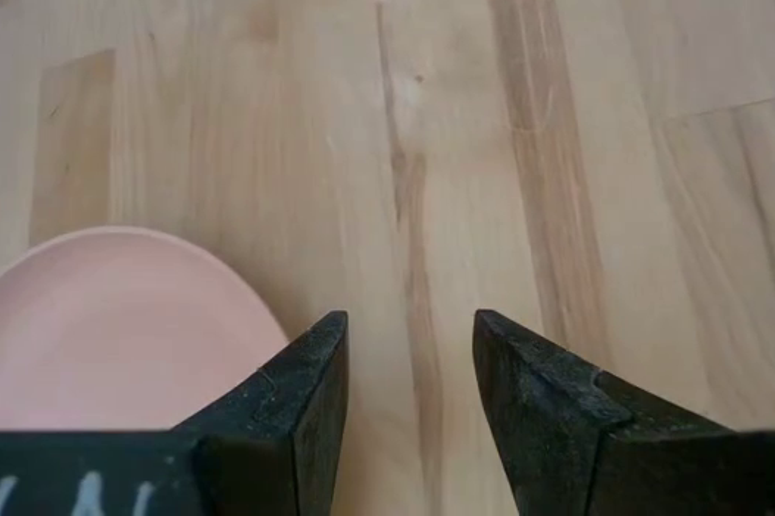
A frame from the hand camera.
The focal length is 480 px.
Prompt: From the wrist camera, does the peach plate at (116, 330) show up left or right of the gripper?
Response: Left.

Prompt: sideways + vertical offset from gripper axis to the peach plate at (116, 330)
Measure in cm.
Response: Left by 12.3 cm, down by 4.7 cm.

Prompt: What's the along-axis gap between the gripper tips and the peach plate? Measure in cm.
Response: 8.9 cm.

